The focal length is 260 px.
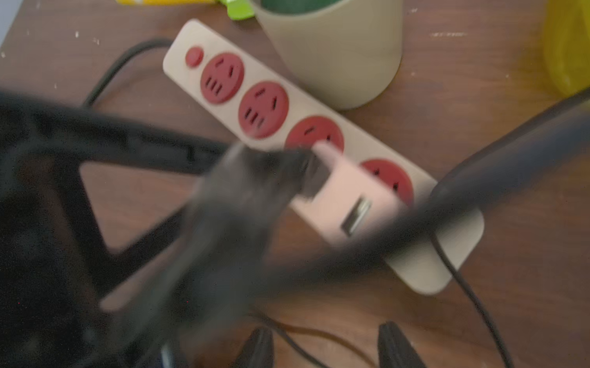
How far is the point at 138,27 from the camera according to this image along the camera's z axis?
1.021ft

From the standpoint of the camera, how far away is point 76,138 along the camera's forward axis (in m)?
0.07

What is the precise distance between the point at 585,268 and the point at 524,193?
0.04 meters

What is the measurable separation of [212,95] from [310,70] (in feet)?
0.26

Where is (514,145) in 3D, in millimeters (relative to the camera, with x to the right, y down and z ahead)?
(122, -20, 138)

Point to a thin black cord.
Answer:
(320, 363)

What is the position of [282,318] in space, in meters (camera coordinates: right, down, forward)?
(-0.007, 0.079, 0.164)

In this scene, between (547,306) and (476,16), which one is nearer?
(547,306)

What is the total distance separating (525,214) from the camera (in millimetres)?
130

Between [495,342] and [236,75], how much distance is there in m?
0.21

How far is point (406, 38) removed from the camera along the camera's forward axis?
186mm

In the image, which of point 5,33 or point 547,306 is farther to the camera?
point 5,33

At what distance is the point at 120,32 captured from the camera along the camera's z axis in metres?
0.32

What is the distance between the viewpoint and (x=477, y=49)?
0.539 ft

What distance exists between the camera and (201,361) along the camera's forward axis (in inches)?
6.96

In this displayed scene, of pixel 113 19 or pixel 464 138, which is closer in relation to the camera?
pixel 464 138

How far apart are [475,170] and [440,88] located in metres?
0.06

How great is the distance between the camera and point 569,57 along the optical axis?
4.17 inches
